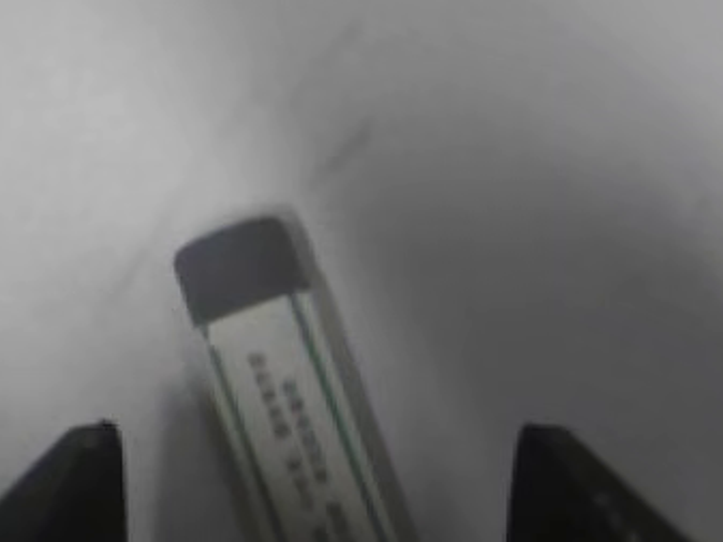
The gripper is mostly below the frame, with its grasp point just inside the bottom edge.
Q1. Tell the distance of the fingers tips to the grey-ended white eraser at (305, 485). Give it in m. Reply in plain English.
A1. Roughly 0.012 m.

